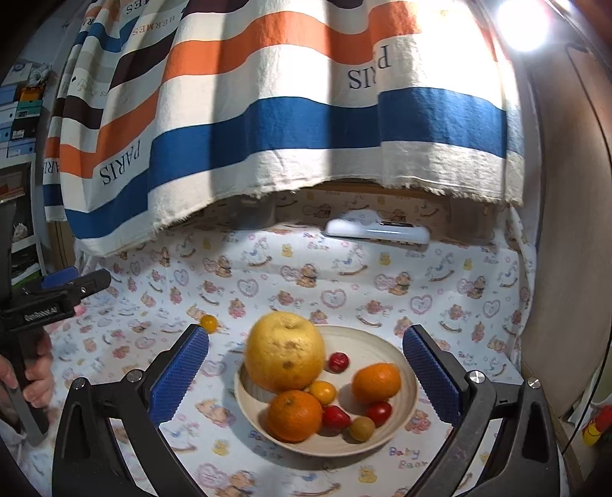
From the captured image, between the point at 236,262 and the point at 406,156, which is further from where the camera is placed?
the point at 236,262

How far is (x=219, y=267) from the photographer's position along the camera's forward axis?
0.35 metres

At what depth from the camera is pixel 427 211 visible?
1.248 feet

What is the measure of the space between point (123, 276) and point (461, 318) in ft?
2.13

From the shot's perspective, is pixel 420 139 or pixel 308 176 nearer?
pixel 420 139

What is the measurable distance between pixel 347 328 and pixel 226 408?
18.8 centimetres

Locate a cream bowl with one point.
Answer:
[397,353]

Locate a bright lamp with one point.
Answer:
[524,23]

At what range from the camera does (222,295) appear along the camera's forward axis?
0.37 m

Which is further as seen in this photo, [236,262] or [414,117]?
[236,262]

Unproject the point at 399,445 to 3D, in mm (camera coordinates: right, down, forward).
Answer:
(88, 176, 155)

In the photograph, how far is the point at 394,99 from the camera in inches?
8.14

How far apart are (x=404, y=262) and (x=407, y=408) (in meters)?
0.19

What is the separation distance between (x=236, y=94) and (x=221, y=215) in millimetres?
255

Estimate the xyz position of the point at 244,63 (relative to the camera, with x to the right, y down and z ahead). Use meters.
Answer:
(-0.080, -0.251, 0.218)

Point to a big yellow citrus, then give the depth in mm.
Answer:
(285, 350), 202 mm

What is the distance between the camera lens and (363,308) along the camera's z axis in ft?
1.08

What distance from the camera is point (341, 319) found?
1.118 feet

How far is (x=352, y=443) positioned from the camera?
0.523ft

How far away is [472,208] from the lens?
0.899 feet
